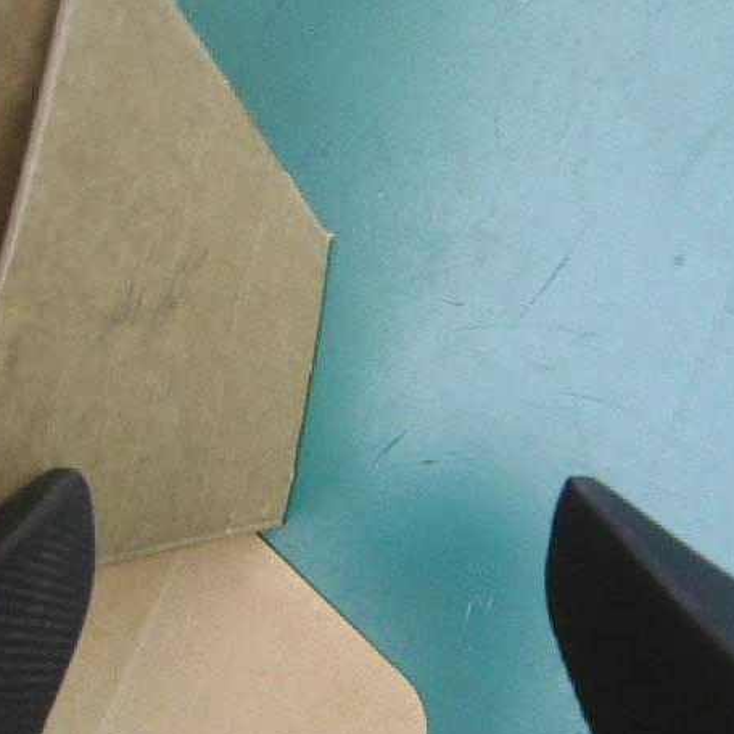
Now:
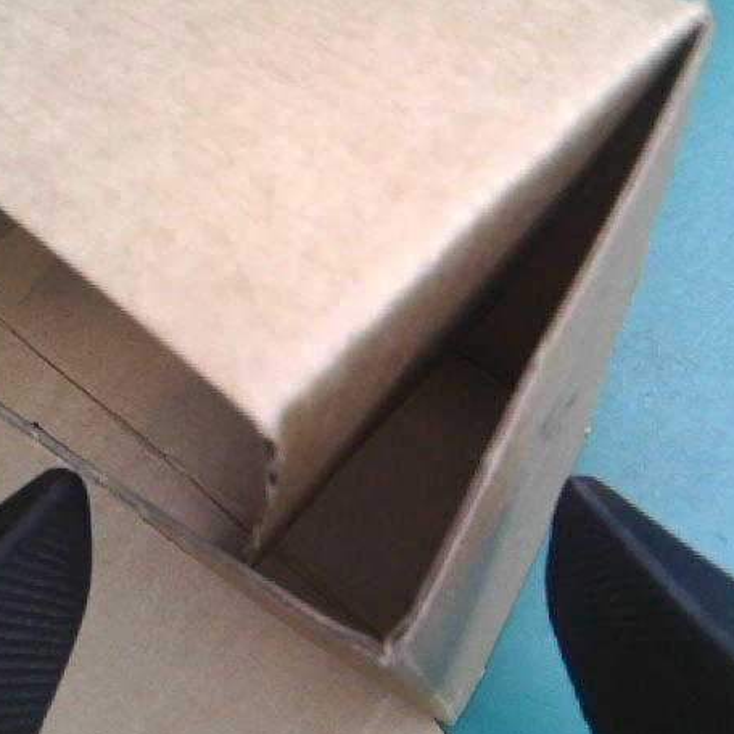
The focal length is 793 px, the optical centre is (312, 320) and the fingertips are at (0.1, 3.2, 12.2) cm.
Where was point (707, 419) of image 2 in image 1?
[435, 200]
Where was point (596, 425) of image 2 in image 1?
[339, 231]
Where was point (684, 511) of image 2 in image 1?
[425, 288]
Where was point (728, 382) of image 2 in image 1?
[449, 160]
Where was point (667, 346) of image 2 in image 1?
[392, 140]
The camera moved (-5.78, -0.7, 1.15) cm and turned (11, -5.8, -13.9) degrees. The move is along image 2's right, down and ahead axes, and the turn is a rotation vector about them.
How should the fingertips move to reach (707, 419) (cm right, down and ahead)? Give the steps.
Same point in image 1: (435, 200)
Lens distortion: small
Without the rotation = (435, 200) rotated by (-11, 5.8, 13.9) degrees = (524, 394)
Parallax in x = 524 − 707 = -183 px
Pixels from centre = 524 − 312 = 212 px
Depth = (focal length × move right − pixels from centre × move ahead) ÷ parallax = (793 × (-5.78) − 212 × 1.15) ÷ (-183) = (-4583.54 − 243.8) ÷ (-183) = -4827.34 ÷ (-183) = 26.4 cm
Right of the camera = (x − centre x) × depth ÷ focal length = (707 − 312) × 26.4 ÷ 793 = 13.2 cm
Down from the camera = (y − centre y) × depth ÷ focal length = (419 − 320) × 26.4 ÷ 793 = 3.3 cm
Offset = (right, down, depth) − fingertips = (13.2, 3.3, 26.4) − (0.1, 3.2, 12.2) = (13.1, 0.1, 14.2) cm
Between the fingers? no
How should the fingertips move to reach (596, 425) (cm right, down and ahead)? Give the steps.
Same point in image 1: (339, 231)
Lens distortion: small
Without the rotation = (339, 231) rotated by (-11, 5.8, 13.9) degrees = (422, 401)
Parallax in x = 422 − 596 = -174 px
Pixels from centre = 422 − 312 = 110 px
Depth = (focal length × move right − pixels from centre × move ahead) ÷ parallax = (793 × (-5.78) − 110 × 1.15) ÷ (-174) = (-4583.54 − 126.5) ÷ (-174) = -4710.04 ÷ (-174) = 27.1 cm
Right of the camera = (x − centre x) × depth ÷ focal length = (596 − 312) × 27.1 ÷ 793 = 9.7 cm
Down from the camera = (y − centre y) × depth ÷ focal length = (425 − 320) × 27.1 ÷ 793 = 3.6 cm
Offset = (right, down, depth) − fingertips = (9.7, 3.6, 27.1) − (0.1, 3.2, 12.2) = (9.6, 0.4, 14.9) cm
Between the fingers? no
